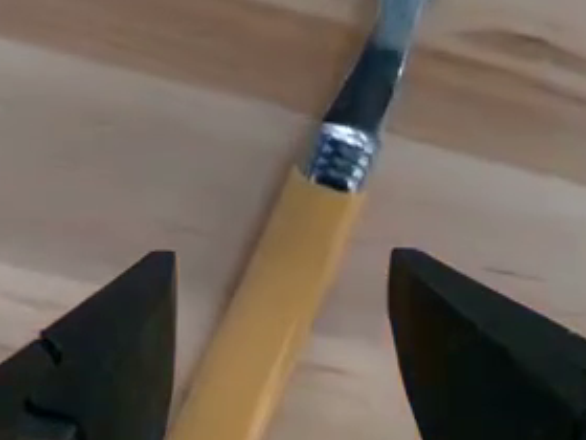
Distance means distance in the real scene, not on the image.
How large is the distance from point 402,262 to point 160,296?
38mm

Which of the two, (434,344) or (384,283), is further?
(384,283)

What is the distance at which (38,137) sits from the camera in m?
0.115

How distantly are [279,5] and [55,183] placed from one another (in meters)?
0.051

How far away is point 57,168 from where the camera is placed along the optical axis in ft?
0.389

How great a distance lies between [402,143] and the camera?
121mm

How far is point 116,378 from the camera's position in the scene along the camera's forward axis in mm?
67

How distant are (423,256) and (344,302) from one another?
1.32 inches

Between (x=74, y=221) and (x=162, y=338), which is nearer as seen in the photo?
(x=162, y=338)

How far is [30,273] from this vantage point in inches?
5.06

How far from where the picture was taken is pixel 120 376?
0.068 metres

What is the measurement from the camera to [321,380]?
0.479 ft

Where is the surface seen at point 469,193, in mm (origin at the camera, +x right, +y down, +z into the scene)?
(32, -5, 127)

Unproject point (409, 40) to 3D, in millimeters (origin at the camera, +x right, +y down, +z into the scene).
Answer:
(19, -29, 112)

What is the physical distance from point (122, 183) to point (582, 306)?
93 mm

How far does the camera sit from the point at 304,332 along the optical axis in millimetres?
136

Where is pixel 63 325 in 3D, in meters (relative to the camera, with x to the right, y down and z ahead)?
(-0.026, 0.012, 0.075)

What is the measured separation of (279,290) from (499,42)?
58 mm

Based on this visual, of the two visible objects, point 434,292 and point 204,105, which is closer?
point 434,292

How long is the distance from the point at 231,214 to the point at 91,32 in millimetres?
41

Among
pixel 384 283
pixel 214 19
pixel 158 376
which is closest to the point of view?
pixel 158 376

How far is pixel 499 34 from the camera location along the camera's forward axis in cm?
11.3

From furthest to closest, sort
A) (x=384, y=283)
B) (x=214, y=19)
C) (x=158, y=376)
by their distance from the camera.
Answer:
(x=384, y=283) > (x=214, y=19) > (x=158, y=376)
